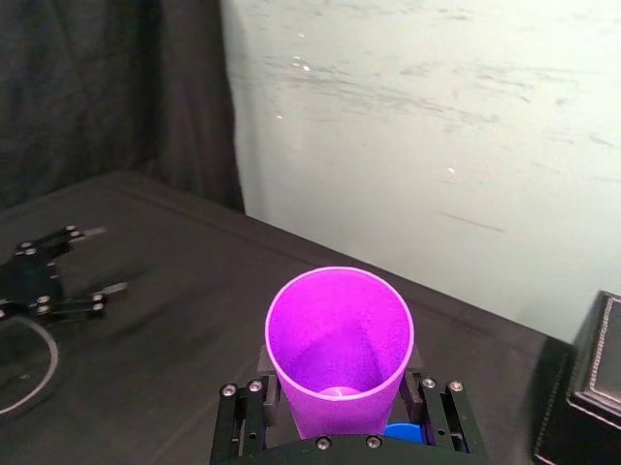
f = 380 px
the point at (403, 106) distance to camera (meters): 0.666
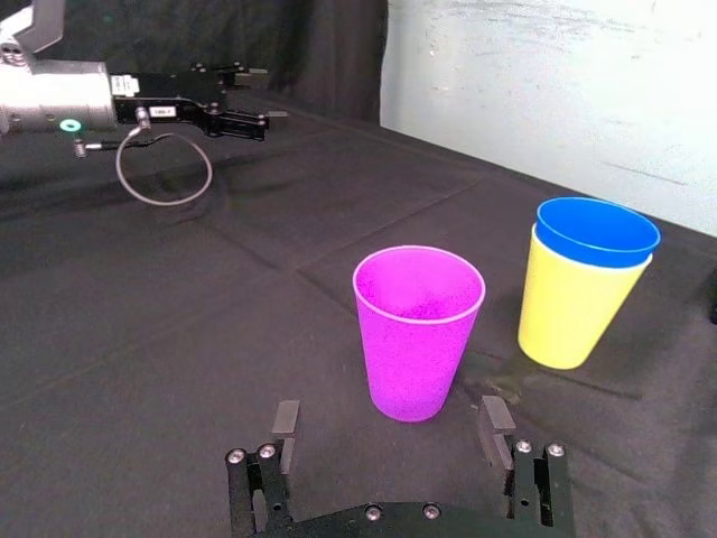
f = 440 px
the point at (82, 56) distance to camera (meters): 0.691
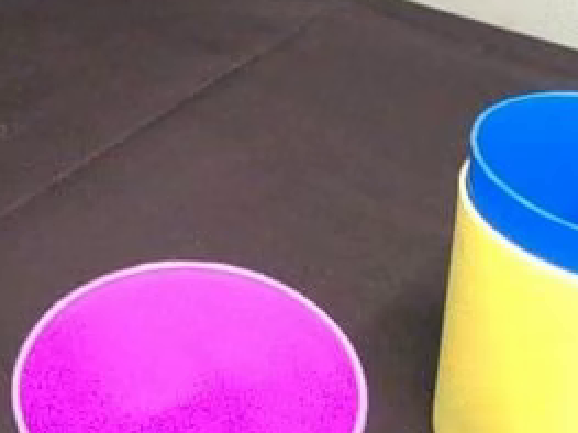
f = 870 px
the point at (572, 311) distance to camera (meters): 0.192
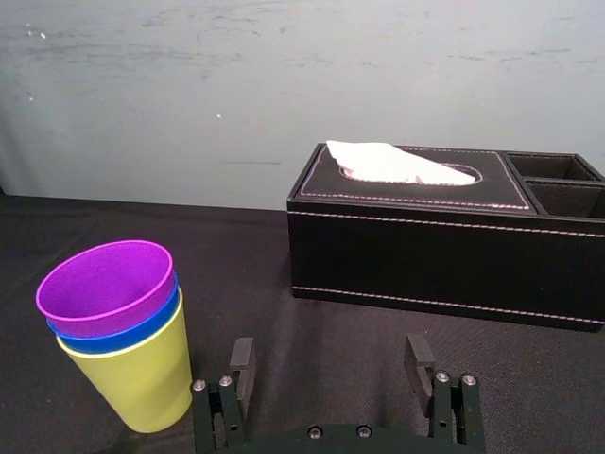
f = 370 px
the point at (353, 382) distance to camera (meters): 0.251
